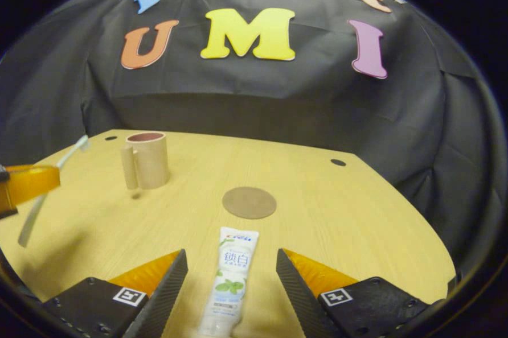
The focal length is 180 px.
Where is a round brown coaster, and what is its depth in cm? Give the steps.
Pixel: (249, 202)
Opposite edges: (222, 199), (276, 207)
Apparent size = sqrt((276 - 222)**2 + (207 - 199)**2) = 55 px
Actual size ~ 8.8 cm
Distance = focal length * actual size / apparent size = 180 * 8.8 / 55 = 28.8 cm
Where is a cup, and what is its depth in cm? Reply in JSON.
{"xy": [148, 159], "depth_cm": 26.6}
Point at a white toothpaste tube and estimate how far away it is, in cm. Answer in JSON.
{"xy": [229, 284], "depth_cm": 12.9}
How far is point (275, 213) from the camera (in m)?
0.267
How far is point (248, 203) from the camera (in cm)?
28.5
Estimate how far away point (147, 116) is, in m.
0.657
